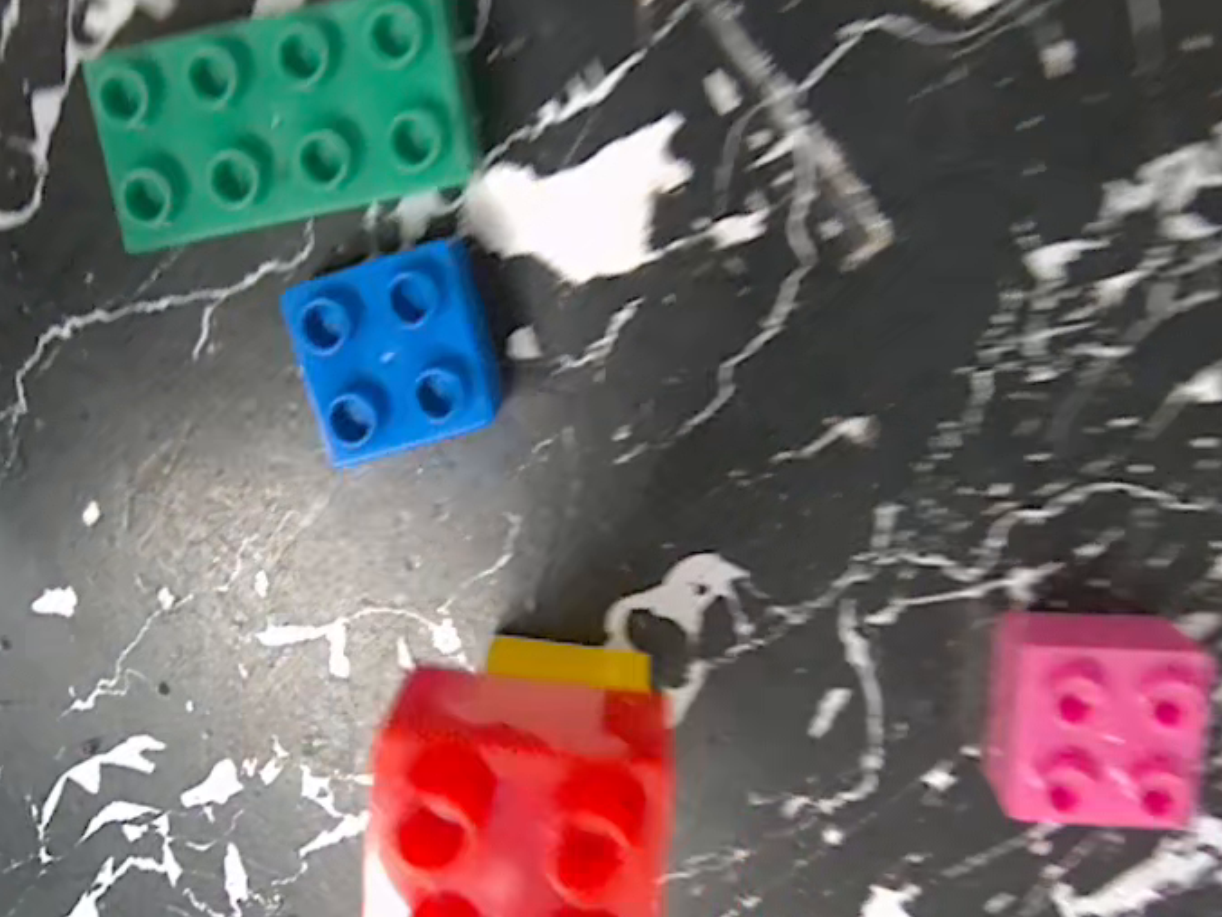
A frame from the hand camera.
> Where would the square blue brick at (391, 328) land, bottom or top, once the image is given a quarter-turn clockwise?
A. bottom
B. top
B. top
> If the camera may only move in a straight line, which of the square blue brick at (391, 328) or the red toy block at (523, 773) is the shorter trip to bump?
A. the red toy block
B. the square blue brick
A. the red toy block
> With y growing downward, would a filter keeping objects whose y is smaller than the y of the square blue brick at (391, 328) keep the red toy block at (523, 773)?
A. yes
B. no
B. no
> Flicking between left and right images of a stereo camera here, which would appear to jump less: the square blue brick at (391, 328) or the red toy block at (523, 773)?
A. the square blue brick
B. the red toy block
A. the square blue brick
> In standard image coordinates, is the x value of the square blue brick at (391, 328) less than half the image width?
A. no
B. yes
B. yes
